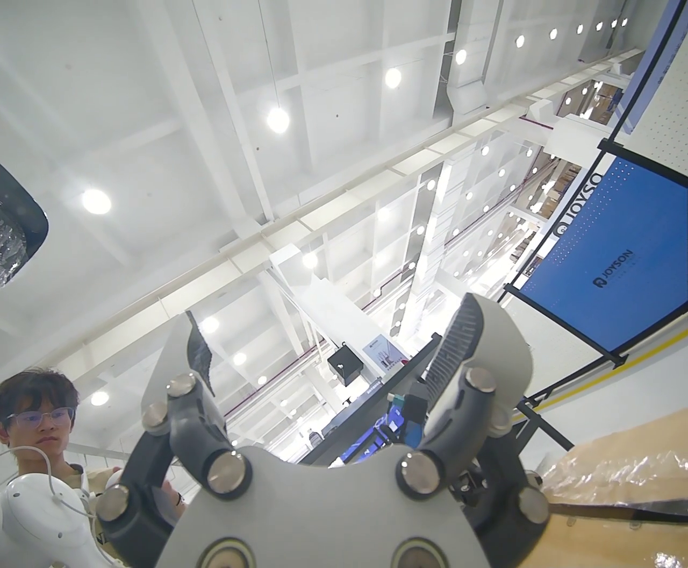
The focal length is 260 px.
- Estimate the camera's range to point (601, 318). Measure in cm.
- Approximately 194.5 centimeters.
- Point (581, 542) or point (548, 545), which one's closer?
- Point (581, 542) sits closer.
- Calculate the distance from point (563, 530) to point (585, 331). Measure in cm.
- Close to 274.1 centimeters.
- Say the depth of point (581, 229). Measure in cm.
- Approximately 176.4 centimeters.
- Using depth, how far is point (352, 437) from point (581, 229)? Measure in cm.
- Roughly 222.0 centimeters in a straight line.
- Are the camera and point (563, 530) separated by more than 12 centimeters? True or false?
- True
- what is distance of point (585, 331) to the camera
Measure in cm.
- It's roughly 209.8 centimeters from the lens.
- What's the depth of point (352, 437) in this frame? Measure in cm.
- Point (352, 437) sits about 74.2 centimeters away.
